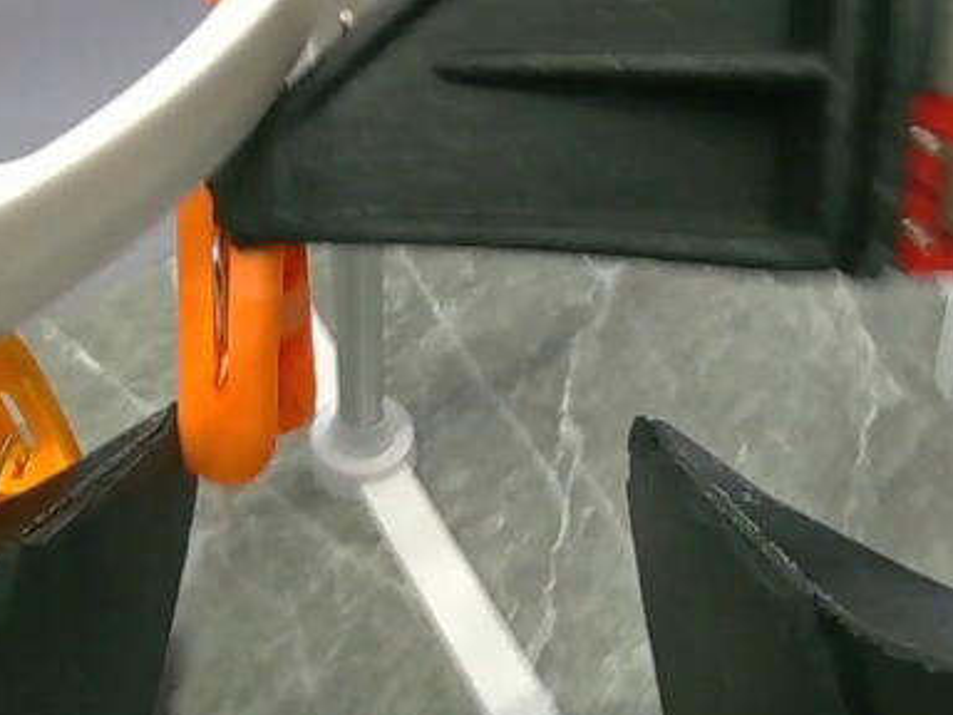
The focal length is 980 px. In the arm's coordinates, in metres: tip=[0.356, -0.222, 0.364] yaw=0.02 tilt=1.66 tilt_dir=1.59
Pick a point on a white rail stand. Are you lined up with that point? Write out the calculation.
White rail stand: pixel (445, 589)
Going straight down, the gripper lands: below the image
Offset right in the image ≈ 0.015 m
Offset up in the image ≈ 0.156 m
Image right, in the arm's axes = (cos(yaw), sin(yaw)) = (cos(0.02), sin(0.02)) = (1.000, 0.020)
Image up, in the arm's axes = (-sin(yaw), cos(yaw)) = (-0.020, 1.000)
Move = offset right · image right + offset up · image up = 0.015 · (1.000, 0.020) + 0.156 · (-0.020, 1.000) = (0.012, 0.156) m
Goal = tip + move = (0.356, -0.222) + (0.012, 0.156) = (0.368, -0.066) m
Length of the move = √(0.012² + 0.156²) = 0.156 m
Lined up (within 0.02 m)? 0.156 ≥ 0.02, so no
